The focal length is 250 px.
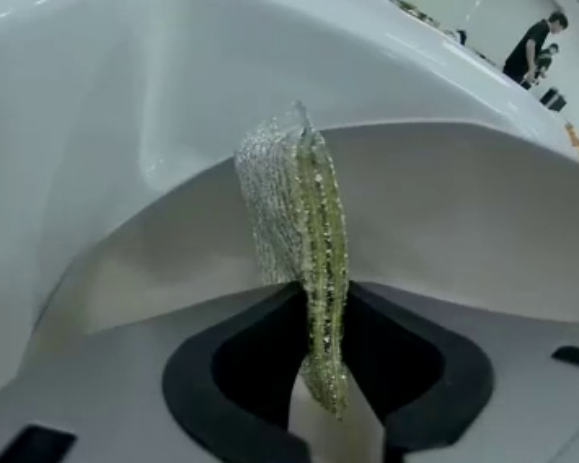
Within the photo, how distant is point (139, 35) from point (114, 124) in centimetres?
5.8

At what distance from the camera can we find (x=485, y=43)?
2.870m

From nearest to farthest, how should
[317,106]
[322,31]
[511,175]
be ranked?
[511,175] < [322,31] < [317,106]

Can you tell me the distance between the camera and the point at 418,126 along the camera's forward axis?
0.112 metres

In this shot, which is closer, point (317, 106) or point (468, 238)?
point (468, 238)

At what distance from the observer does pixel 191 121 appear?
0.172 m

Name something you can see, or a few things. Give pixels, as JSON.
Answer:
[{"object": "scrubber", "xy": [300, 216]}]

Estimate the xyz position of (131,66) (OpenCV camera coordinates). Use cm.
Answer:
(-10.2, -9.4, 11.8)

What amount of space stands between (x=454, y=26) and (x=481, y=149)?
5274 mm

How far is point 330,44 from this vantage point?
0.409 feet

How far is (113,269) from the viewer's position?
137 millimetres

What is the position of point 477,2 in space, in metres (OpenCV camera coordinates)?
(3.257, -3.804, 2.309)

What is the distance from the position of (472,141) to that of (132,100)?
20.9 centimetres

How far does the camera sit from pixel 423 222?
13.4 cm

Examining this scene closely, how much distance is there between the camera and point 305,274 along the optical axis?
10.3 cm

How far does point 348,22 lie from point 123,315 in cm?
23.0

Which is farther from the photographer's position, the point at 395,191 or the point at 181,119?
the point at 181,119

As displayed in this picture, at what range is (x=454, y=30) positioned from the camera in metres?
2.861
